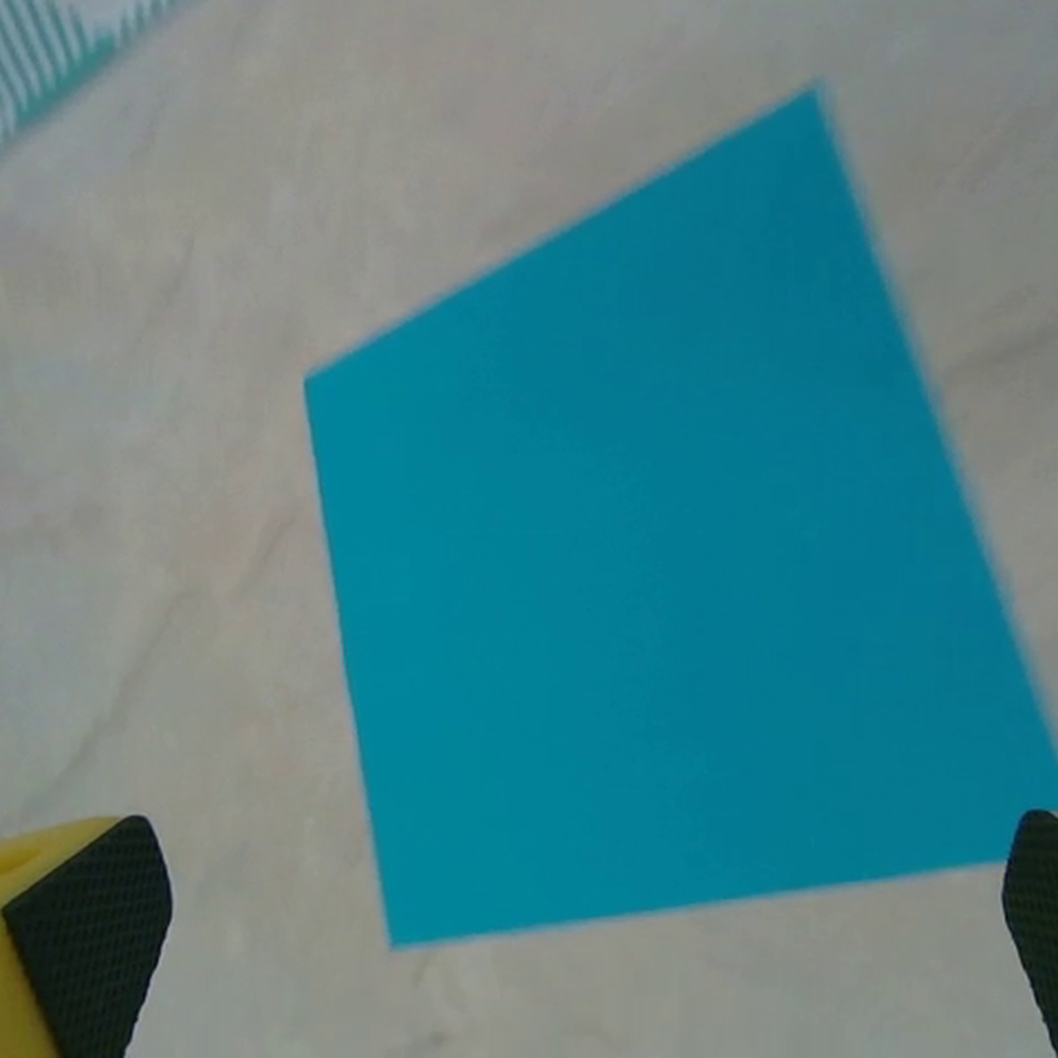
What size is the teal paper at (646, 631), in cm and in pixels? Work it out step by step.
Actual size: about 19.4 cm
Edge pixels: (512, 263), (742, 895)
Size in pixels = sqrt((742 - 512)^2 + (895 - 263)^2) = 673 px
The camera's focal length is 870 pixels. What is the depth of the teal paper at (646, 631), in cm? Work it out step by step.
Distance from the camera = focal length * actual size / size in pixels = 870 * 19.4 / 673 = 25.1 cm
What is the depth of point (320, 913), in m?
0.282
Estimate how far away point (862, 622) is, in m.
0.206
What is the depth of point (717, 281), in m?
0.237
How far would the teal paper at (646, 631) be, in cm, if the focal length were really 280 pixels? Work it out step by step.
Distance from the camera = focal length * actual size / size in pixels = 280 * 19.4 / 673 = 8.1 cm
